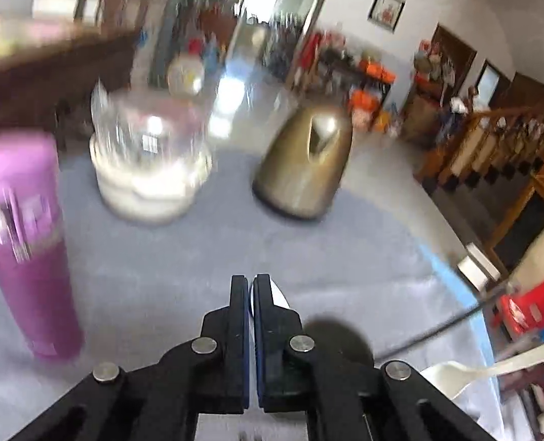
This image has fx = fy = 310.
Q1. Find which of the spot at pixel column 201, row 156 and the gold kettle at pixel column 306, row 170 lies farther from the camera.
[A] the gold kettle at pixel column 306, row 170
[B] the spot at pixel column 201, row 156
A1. A

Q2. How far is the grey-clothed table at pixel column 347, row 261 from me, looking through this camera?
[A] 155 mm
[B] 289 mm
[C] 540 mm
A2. C

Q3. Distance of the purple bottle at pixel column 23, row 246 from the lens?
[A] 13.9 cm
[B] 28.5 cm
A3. A

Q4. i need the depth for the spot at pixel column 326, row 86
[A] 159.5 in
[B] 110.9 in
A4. A

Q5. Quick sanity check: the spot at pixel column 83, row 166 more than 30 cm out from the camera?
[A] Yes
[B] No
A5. A

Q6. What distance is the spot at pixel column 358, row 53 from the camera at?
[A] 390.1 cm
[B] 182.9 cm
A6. A

